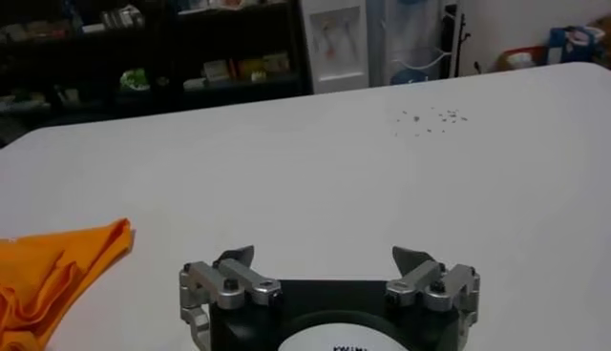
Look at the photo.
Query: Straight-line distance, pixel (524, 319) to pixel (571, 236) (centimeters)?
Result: 10.7 centimeters
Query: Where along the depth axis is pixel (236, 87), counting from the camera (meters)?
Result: 1.785 meters
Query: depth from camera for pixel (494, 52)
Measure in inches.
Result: 74.0 inches
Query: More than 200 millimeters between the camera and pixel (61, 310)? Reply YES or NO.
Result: YES
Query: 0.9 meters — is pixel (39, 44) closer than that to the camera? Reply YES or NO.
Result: NO
